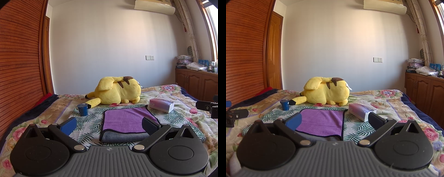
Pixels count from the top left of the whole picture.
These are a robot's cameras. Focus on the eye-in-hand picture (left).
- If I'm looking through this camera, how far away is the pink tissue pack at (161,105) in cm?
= 57.4
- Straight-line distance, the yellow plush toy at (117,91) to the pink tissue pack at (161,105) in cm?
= 36.5
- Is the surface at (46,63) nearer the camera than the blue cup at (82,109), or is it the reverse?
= blue cup at (82,109)
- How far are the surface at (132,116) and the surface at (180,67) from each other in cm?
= 172.7
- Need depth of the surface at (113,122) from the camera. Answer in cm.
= 51.5
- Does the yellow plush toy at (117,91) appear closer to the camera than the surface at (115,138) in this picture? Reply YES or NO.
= NO
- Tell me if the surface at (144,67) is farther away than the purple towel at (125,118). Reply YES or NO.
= YES
